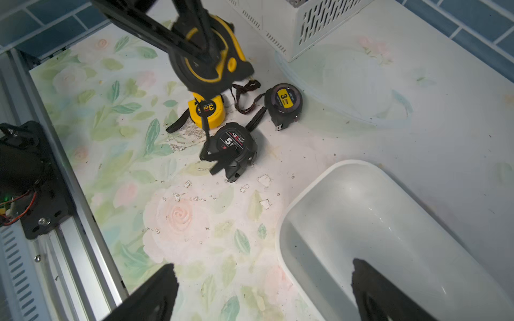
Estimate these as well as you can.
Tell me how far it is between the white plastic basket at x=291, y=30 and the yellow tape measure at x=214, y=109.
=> It's about 18.0 cm.
